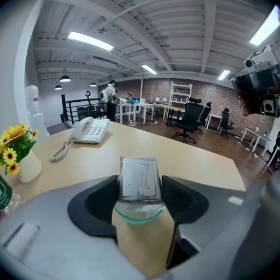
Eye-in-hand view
With the flat white packet at (138,179) as zero, what's the depth of point (172,95)?

3.97m.

With point (151,172) as zero, what's the depth of point (196,77)?

3.13m.

With point (180,187) as zero, what's the depth of point (142,121)?

3.61m.

Please compute the straight-line distance between point (180,187) and the flat white packet at (138,179).

0.05m.

Can you estimate how far point (212,104) is from point (165,72)?

3.11m.

